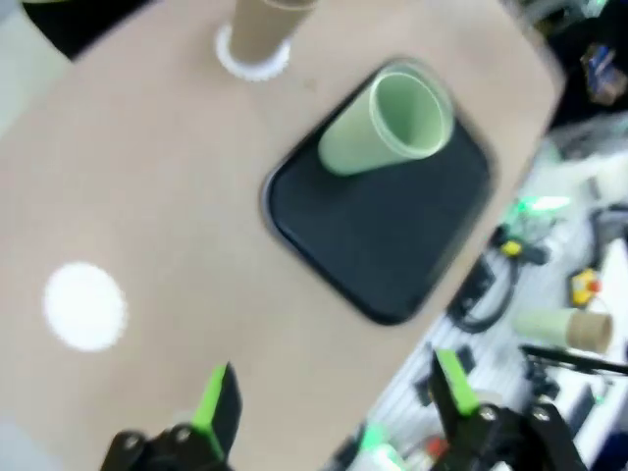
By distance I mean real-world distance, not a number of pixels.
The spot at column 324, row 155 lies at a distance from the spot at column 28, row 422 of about 0.525 m.
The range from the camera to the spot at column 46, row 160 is 0.333 m.
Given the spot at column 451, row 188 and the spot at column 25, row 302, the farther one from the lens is the spot at column 451, row 188.
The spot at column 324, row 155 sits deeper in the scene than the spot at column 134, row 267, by 0.061 m.
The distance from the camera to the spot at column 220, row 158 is 0.402 m.
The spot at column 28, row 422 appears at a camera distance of 0.313 m.
